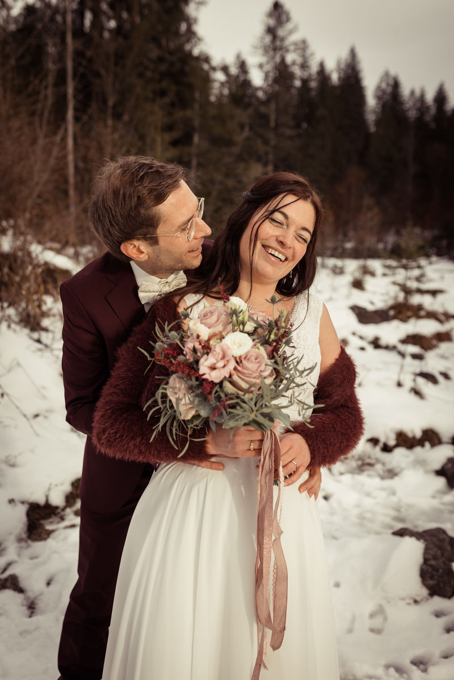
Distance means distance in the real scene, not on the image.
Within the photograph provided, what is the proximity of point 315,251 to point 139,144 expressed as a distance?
39.1ft

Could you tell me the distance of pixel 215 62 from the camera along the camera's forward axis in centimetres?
1852

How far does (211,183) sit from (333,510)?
15.8 meters

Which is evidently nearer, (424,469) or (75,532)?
(75,532)

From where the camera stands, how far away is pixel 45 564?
3.22 m

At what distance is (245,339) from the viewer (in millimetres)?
1266

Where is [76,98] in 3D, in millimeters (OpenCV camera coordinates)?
(-5609, -8990, 16125)

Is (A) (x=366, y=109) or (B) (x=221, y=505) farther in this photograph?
(A) (x=366, y=109)

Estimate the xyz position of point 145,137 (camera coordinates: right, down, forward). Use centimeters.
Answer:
(-277, -688, 1473)

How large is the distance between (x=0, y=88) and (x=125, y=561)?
8083 mm

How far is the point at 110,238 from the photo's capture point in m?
2.11

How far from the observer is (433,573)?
3.09 meters

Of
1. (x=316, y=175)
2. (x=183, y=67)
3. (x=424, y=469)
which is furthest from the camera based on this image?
(x=316, y=175)

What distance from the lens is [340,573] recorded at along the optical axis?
3.23 metres

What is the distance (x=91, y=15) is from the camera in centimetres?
1673

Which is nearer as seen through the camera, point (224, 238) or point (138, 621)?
point (138, 621)

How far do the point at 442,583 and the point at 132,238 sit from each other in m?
3.11

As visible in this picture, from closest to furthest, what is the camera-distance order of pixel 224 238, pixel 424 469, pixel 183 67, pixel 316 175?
pixel 224 238 < pixel 424 469 < pixel 183 67 < pixel 316 175

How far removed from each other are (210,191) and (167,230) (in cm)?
1581

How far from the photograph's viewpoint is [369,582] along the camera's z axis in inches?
123

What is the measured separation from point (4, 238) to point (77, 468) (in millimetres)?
4141

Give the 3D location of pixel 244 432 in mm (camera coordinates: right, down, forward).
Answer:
(63, 325, 1525)

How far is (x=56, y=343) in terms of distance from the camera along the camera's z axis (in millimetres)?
6262
